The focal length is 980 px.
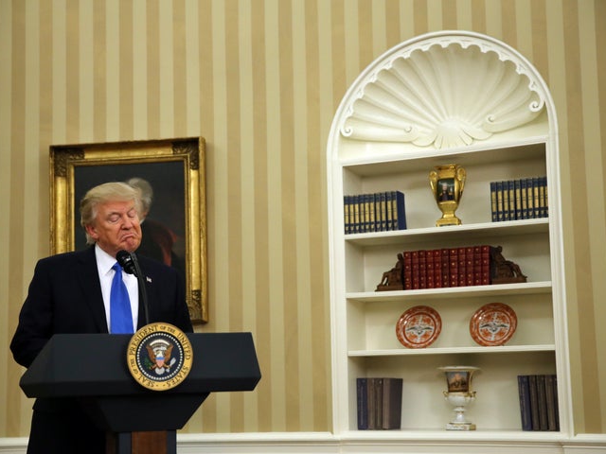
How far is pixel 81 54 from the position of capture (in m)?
5.60

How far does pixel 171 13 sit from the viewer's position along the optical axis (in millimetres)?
5498

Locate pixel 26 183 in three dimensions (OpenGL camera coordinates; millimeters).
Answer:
(-1565, 250, -5558)

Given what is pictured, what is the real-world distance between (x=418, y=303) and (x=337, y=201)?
0.70m

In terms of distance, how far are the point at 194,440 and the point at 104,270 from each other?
222 centimetres

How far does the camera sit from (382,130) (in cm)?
527

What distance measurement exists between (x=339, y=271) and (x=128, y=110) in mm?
1518

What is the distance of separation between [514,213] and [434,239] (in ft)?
1.72

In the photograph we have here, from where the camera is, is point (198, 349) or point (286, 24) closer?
point (198, 349)

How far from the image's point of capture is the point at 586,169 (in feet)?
15.3

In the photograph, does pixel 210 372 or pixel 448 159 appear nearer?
pixel 210 372

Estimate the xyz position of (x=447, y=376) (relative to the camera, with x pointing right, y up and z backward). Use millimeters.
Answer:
(729, -758, -4948)

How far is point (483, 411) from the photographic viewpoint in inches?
197

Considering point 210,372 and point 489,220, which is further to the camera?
point 489,220

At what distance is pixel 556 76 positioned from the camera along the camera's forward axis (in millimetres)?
4794

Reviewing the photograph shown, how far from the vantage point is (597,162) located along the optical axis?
4.66 meters

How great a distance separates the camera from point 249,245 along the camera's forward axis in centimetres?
526

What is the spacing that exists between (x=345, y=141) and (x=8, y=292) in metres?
2.06

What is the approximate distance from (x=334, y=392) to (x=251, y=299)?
67cm

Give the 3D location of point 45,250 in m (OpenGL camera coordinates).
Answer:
(-1.44, -0.13, -5.48)

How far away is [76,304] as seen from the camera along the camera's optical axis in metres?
3.08
